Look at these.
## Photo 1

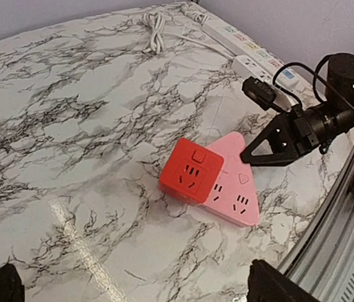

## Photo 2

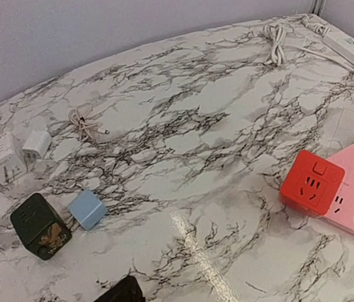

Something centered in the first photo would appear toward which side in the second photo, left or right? Right.
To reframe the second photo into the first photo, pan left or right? Right.
